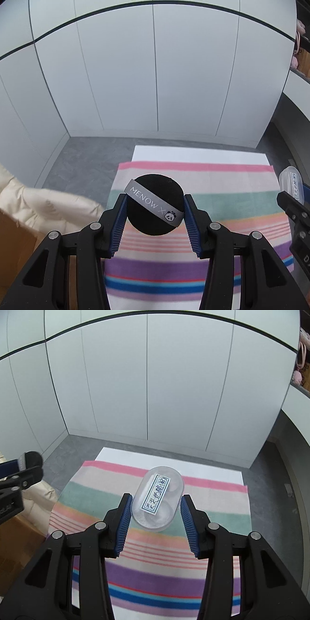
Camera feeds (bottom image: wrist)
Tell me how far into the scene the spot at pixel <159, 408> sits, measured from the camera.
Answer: Maybe 93.0 centimeters.
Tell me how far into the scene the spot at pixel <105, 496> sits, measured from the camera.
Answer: Maybe 41.2 centimeters.
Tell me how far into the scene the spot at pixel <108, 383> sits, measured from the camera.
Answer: Maybe 87.0 centimeters.
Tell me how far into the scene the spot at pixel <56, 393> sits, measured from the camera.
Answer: Maybe 100.7 centimeters.
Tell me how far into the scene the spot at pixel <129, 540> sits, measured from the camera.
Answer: Maybe 33.0 centimeters.
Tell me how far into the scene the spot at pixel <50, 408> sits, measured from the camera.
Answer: Maybe 102.2 centimeters.
